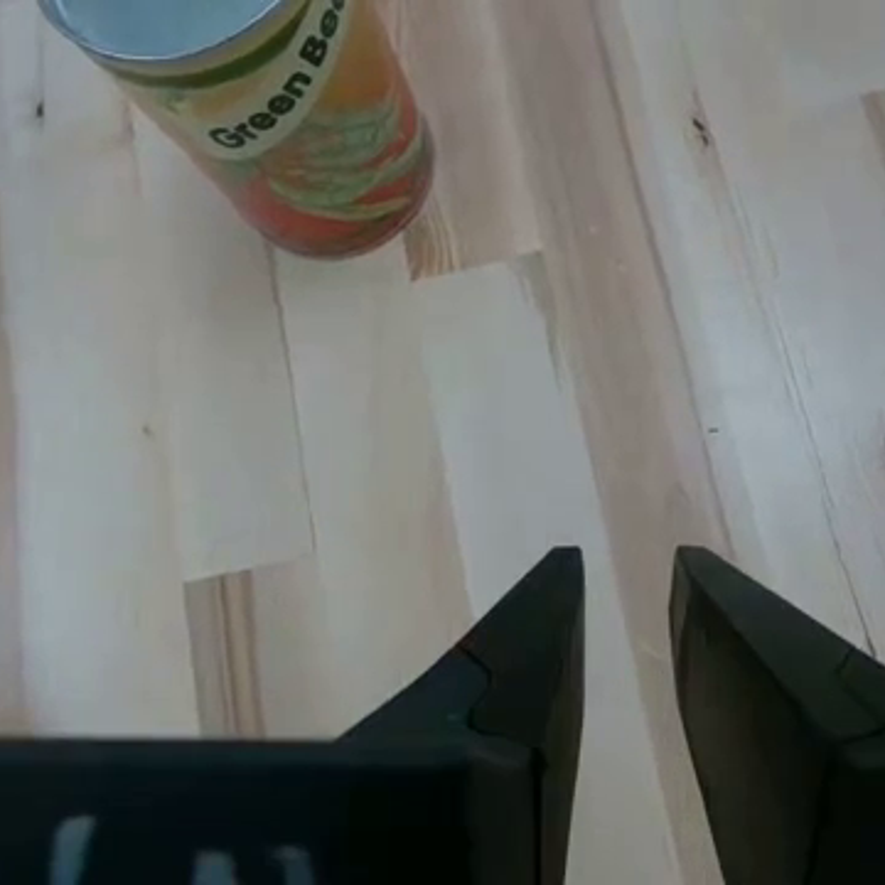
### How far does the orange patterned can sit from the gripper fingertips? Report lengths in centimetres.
14.4

